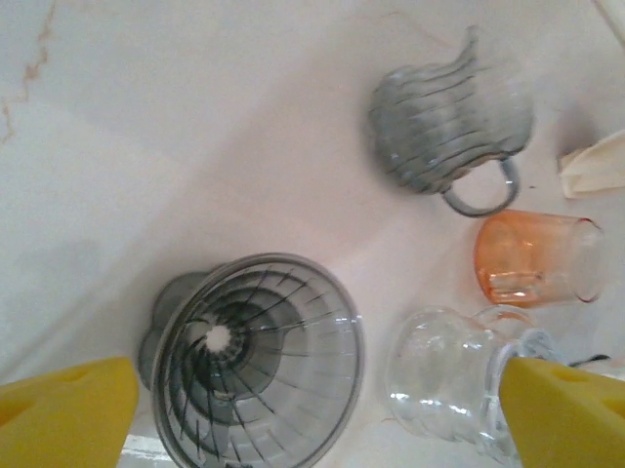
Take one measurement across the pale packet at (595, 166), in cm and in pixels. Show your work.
Real size ≈ 6.1 cm
Opposite edges: (590, 145), (601, 192)
Size in pixels = √((601 - 590)² + (192 - 145)²) = 48 px
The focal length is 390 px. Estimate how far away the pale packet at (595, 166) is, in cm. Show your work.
Depth = focal length × real size / size in pixels = 390 × 6.1 / 48 = 49.6 cm
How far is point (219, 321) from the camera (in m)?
0.237
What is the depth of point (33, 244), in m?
0.194
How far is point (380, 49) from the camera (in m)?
0.331
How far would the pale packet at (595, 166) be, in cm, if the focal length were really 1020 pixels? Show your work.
Depth = focal length × real size / size in pixels = 1020 × 6.1 / 48 = 129.6 cm
